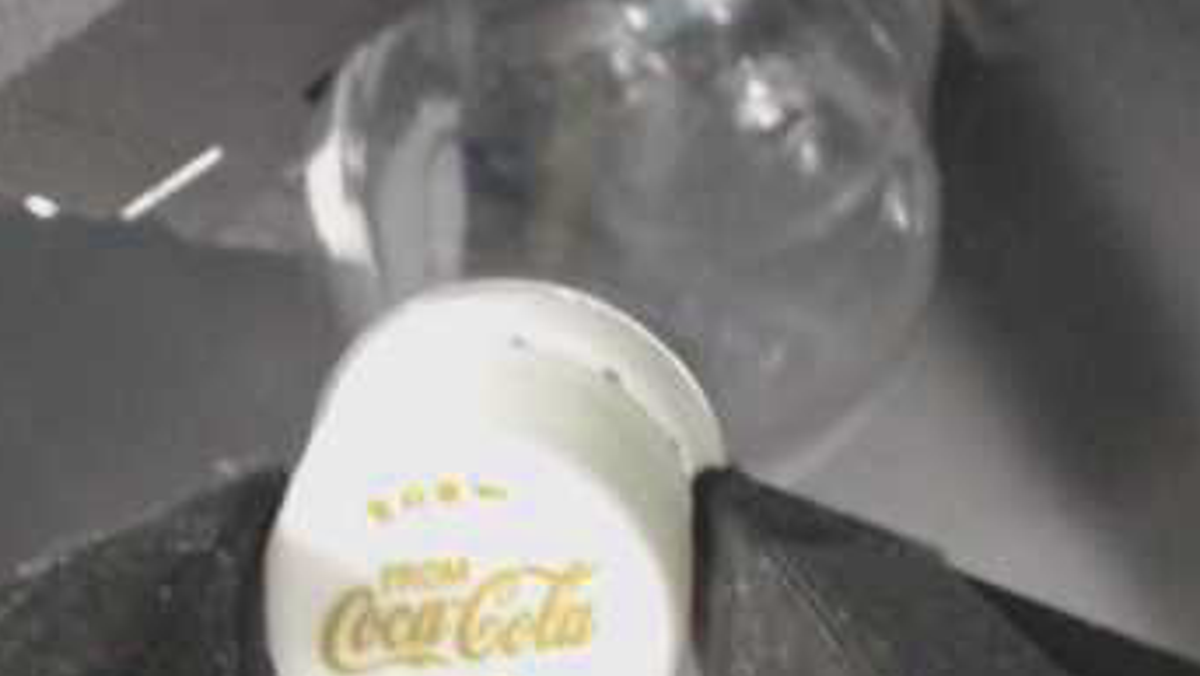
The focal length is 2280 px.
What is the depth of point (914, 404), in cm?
34.2
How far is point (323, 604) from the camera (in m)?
0.169
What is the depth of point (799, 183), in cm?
21.3
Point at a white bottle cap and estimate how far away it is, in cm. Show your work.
Location: (474, 632)
Endpoints: (285, 491), (689, 592)
Apparent size = sqrt((689 - 285)^2 + (592 - 491)^2) = 416 px
True size: about 3.1 cm
Distance from the camera = focal length * true size / apparent size = 2280 * 3.1 / 416 = 17.0 cm
